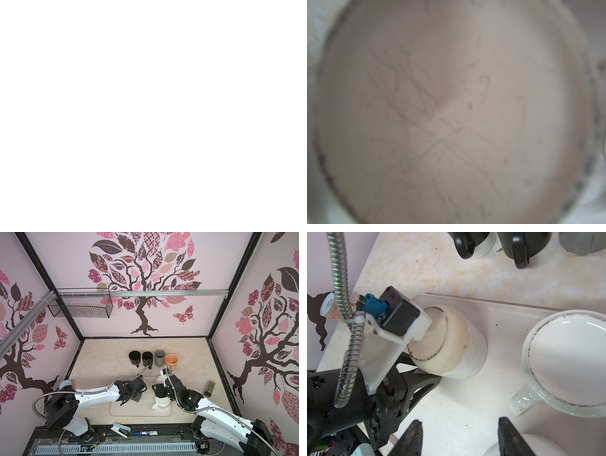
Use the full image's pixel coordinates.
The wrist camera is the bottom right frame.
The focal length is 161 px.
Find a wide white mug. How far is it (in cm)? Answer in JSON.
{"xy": [581, 360], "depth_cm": 12.5}
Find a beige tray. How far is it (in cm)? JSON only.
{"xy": [472, 398], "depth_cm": 24.3}
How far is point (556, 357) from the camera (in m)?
0.134
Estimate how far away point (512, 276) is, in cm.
27.5
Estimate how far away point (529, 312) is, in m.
0.235
